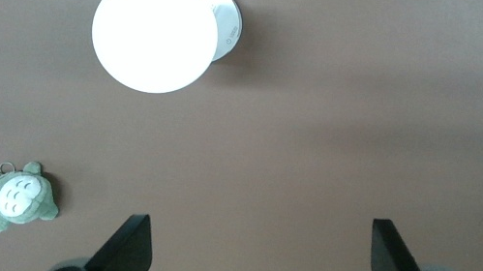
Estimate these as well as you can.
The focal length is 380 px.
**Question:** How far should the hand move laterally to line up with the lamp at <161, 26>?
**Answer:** Left: 10.8 centimetres.

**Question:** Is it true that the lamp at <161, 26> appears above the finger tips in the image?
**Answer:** Yes.

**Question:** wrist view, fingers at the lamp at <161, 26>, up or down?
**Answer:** Up.

